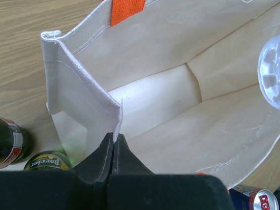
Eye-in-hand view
To be in line with the can at [256, 205], the fingertips should slide 8 in to the right.
